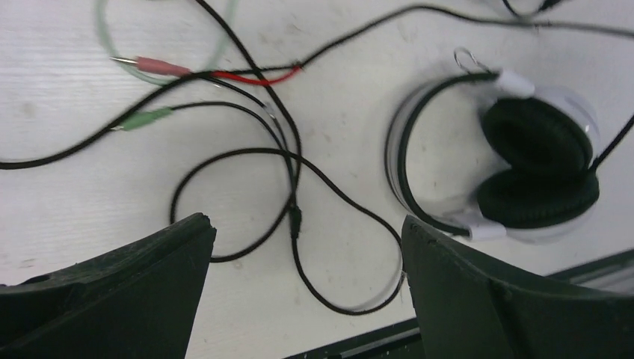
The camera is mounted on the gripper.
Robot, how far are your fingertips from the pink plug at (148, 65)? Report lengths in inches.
6.4
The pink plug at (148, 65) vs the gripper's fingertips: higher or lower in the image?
higher
